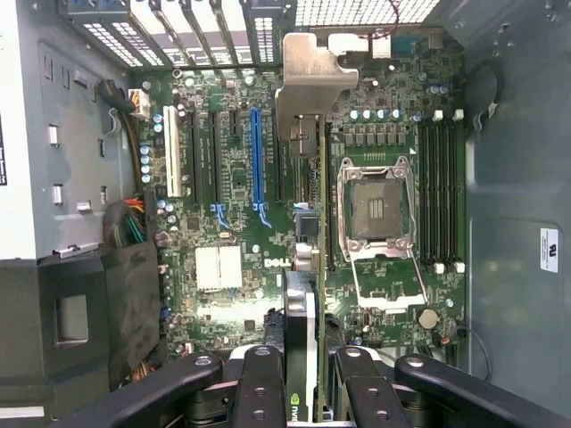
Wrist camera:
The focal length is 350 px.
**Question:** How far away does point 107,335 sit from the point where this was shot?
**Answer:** 239 millimetres

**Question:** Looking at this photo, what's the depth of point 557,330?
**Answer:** 232 millimetres

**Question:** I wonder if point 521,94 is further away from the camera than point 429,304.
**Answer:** No

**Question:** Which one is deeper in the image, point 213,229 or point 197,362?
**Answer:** Point 213,229

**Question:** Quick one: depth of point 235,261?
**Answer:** 347 millimetres

